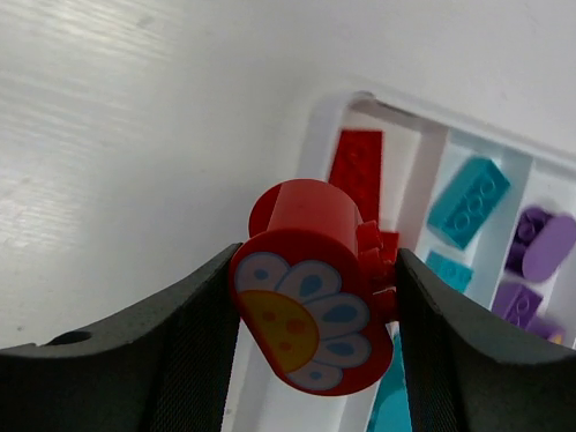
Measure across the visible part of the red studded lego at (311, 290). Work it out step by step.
Actual size: about 6.6 cm
Endpoints: (308, 391), (315, 180)
Size in pixels = sqrt((315 - 308)^2 + (391 - 180)^2) = 211 px
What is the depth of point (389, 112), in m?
0.30
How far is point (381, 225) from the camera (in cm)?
32.0
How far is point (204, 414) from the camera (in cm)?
9.8
